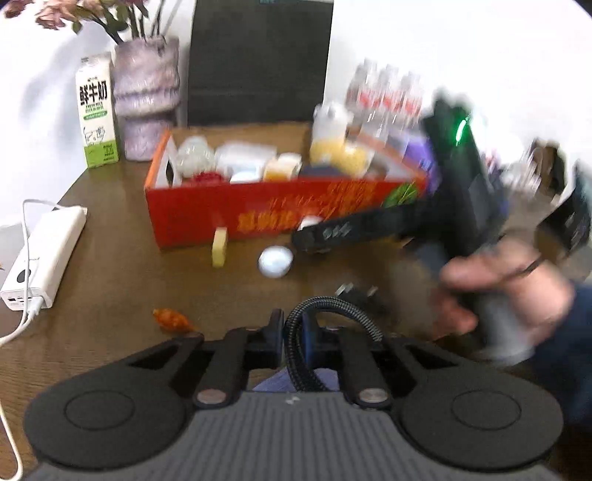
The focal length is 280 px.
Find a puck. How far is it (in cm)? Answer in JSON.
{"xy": [276, 261], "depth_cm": 25.4}
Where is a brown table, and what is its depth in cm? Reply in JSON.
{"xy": [111, 289], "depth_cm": 21.3}
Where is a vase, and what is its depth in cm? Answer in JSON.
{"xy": [146, 100], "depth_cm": 37.5}
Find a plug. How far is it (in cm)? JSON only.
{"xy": [355, 292], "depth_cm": 23.9}
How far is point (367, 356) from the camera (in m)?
0.079
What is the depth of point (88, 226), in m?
0.282
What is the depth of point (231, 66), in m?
0.396
